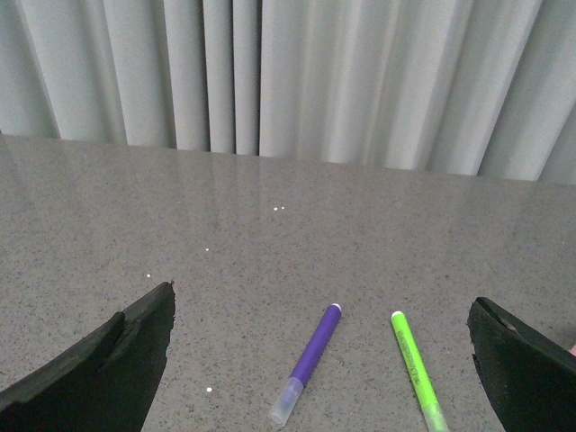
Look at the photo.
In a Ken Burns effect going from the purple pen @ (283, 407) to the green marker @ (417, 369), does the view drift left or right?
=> right
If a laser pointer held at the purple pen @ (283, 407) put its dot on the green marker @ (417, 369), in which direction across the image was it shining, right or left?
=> right
